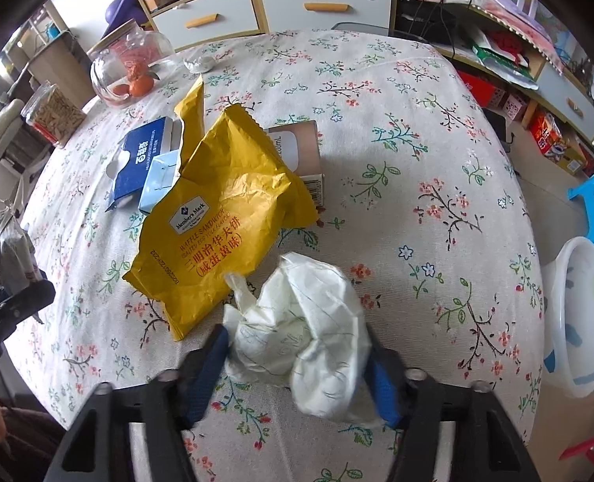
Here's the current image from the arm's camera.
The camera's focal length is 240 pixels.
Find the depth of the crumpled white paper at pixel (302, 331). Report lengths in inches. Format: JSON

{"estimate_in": 3.6}

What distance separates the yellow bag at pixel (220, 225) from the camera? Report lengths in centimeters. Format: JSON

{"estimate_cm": 12.7}

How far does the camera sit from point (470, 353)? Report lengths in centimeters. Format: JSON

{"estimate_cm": 10.8}

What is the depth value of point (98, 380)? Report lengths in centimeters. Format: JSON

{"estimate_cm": 12.0}

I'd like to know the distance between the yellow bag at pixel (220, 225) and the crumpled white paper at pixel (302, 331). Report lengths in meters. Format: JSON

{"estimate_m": 0.072}

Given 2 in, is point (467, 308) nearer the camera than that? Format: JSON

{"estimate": false}

